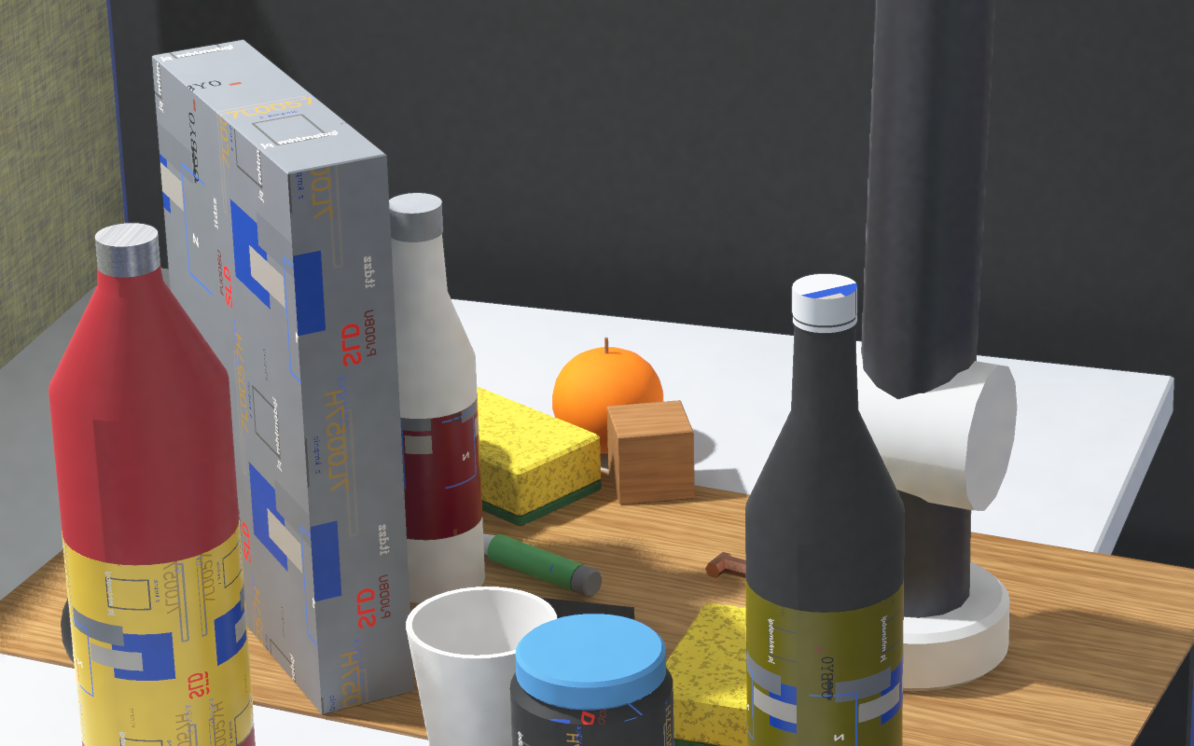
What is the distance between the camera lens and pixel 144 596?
179.8 centimetres

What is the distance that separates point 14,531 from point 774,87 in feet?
1.925

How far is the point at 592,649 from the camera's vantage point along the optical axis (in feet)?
5.733

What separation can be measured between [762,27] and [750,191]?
0.380 feet

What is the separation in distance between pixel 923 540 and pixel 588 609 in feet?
0.645

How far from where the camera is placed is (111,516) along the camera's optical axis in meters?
1.782

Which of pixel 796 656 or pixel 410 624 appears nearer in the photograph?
pixel 796 656

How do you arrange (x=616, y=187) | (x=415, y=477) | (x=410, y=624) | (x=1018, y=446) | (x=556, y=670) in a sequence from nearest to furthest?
1. (x=556, y=670)
2. (x=410, y=624)
3. (x=415, y=477)
4. (x=1018, y=446)
5. (x=616, y=187)

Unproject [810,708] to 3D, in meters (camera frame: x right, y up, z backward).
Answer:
(0.102, -0.160, -1.756)

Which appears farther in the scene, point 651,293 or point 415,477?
point 651,293

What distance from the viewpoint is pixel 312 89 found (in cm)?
251.4

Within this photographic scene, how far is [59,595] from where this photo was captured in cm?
209.4

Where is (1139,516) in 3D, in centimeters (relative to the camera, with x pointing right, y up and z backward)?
(36.1, -9.5, -244.7)

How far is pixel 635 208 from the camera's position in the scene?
2.473 metres

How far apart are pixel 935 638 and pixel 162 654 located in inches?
16.48

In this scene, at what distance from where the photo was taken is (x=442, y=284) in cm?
201.8

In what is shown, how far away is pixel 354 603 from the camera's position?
194.3cm
